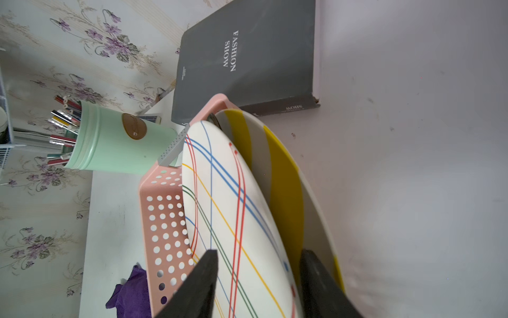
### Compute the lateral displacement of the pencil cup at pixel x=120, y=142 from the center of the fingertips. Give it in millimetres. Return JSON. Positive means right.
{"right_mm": -229}

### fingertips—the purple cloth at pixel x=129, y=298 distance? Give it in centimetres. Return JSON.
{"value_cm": 41.5}

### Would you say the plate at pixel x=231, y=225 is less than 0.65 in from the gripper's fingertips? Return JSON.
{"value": false}

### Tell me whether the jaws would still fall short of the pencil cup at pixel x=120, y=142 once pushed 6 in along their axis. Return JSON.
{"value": true}

